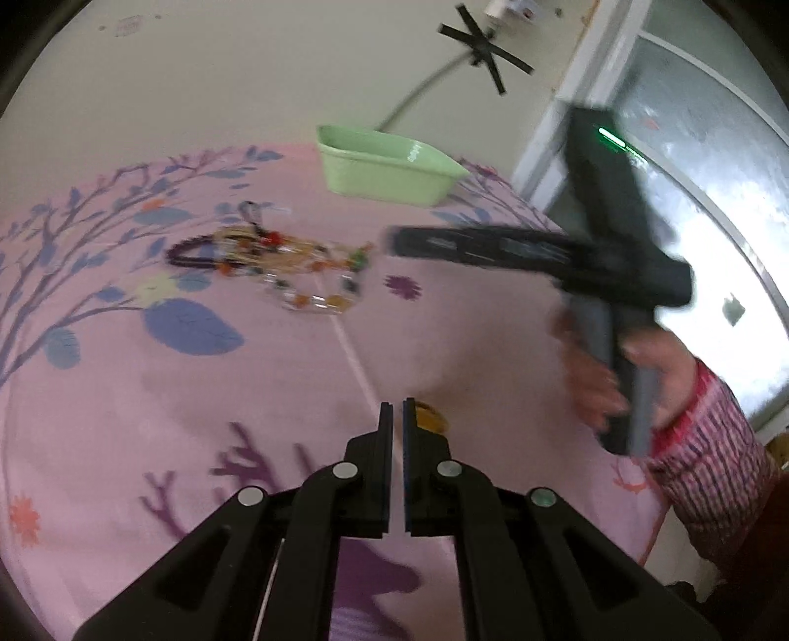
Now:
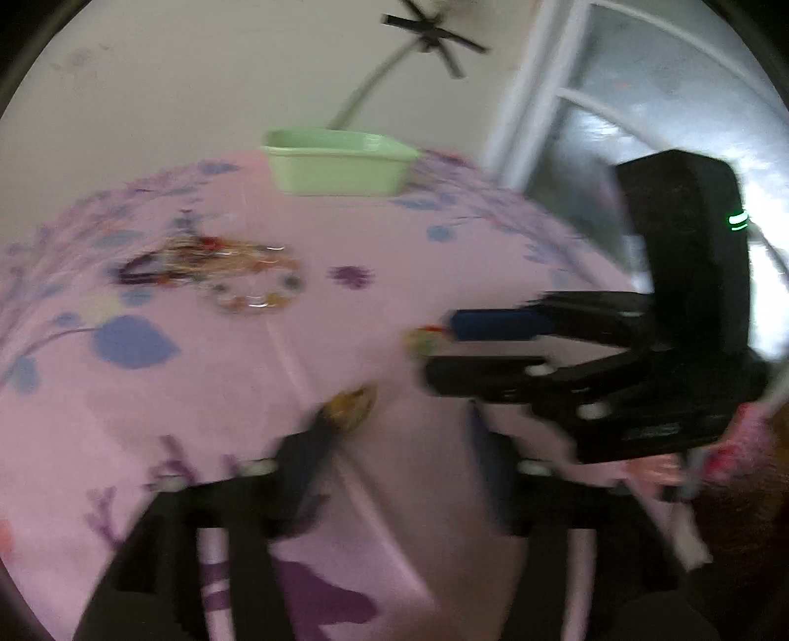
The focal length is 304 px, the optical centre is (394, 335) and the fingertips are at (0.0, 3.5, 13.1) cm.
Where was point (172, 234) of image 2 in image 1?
[225, 221]
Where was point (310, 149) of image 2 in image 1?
[365, 154]
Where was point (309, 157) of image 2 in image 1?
[363, 162]
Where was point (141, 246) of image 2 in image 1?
[190, 228]
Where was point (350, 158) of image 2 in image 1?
[402, 168]
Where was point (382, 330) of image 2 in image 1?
[437, 341]
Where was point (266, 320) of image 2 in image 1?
[328, 320]
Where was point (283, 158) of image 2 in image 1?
[335, 157]
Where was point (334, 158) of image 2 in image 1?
[388, 167]
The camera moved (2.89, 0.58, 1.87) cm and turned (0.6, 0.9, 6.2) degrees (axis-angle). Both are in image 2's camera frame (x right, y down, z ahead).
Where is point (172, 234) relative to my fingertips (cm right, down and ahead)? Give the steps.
Match in image 1: (225, 221)
Lens distortion: too large to triangulate
Depth by eye ~ 19.3 cm
Right of the camera ~ -18.5 cm
Down from the camera ~ -8.4 cm
Offset = (right, down, depth) - fingertips = (-18.5, -8.4, 19.3) - (0.0, 3.5, 13.1) = (-18.5, -11.9, 6.2) cm
Would closing now pinch that exact spot? no
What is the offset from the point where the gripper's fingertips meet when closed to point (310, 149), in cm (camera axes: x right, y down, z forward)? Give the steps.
Match in image 1: (365, 154)
Lens distortion: too large to triangulate
Depth by eye ~ 23.3 cm
Right of the camera ~ -7.7 cm
Down from the camera ~ -17.2 cm
Offset = (right, down, depth) - fingertips = (-7.7, -17.2, 23.3) - (0.0, 3.5, 13.1) = (-7.7, -20.7, 10.2) cm
Would closing now pinch that exact spot? no
